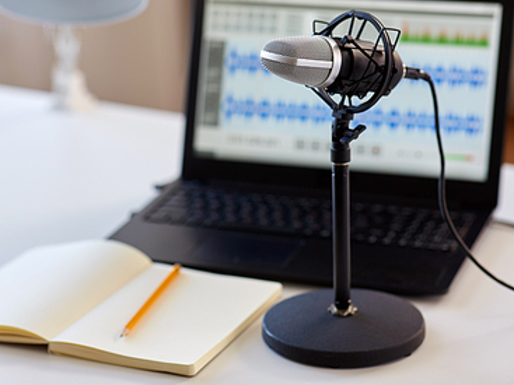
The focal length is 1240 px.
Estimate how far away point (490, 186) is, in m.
1.322
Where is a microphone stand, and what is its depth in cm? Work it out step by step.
Location: (345, 317)
Edge pixels: (325, 93), (345, 367)
Apparent span = √((345 − 325)² + (367 − 93)²) = 275 px
Actual span ≈ 24.1 cm
Depth = focal length × actual span ÷ apparent span = 1240 × 24.1 ÷ 275 = 108.7 cm
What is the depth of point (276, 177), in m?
1.408
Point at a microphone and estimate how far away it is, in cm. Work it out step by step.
Location: (332, 63)
Edge pixels: (261, 53), (405, 73)
Apparent span = √((405 − 261)² + (73 − 53)²) = 145 px
Actual span ≈ 11.9 cm
Depth = focal length × actual span ÷ apparent span = 1240 × 11.9 ÷ 145 = 101.8 cm
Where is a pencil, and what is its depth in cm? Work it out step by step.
Location: (151, 300)
Edge pixels: (121, 336), (179, 265)
Apparent span = √((179 − 121)² + (336 − 265)²) = 92 px
Actual span ≈ 8.6 cm
Depth = focal length × actual span ÷ apparent span = 1240 × 8.6 ÷ 92 = 115.9 cm
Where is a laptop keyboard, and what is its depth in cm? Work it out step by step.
Location: (306, 216)
Edge pixels: (157, 205), (465, 230)
Apparent span = √((465 − 157)² + (230 − 205)²) = 309 px
Actual span ≈ 33.0 cm
Depth = focal length × actual span ÷ apparent span = 1240 × 33.0 ÷ 309 = 132.4 cm
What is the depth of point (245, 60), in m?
1.426
